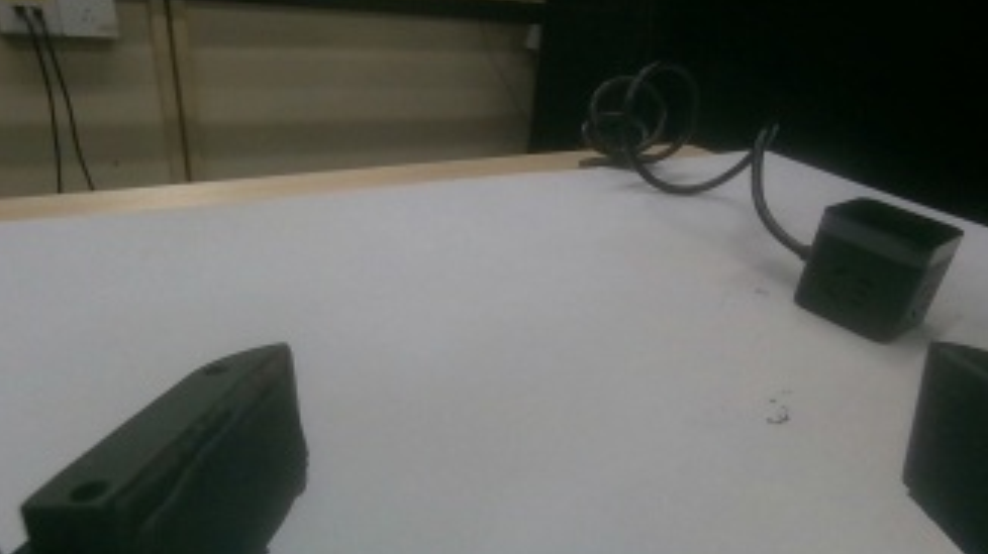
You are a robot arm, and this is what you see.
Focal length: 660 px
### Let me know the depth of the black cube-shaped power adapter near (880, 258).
331 mm

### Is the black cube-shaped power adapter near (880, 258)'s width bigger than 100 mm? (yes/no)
No

